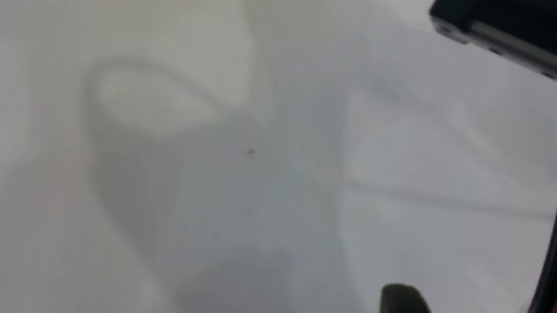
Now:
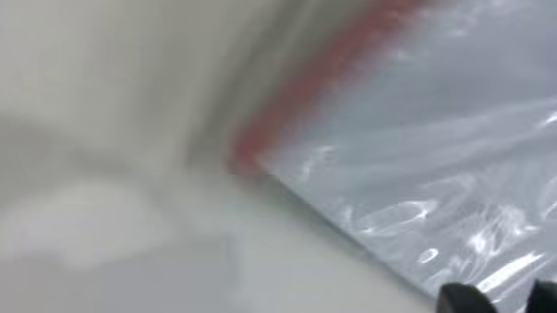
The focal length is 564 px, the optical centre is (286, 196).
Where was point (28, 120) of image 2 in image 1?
out of view
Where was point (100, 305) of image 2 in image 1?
out of view
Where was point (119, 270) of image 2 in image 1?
out of view
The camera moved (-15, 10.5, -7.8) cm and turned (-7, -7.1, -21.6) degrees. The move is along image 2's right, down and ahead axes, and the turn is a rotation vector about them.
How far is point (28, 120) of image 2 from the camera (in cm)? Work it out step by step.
Same point in image 1: out of view, so can't triangulate
Depth ≈ 18.0 cm
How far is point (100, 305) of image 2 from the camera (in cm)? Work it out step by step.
Same point in image 1: out of view, so can't triangulate
Depth ≈ 19.6 cm
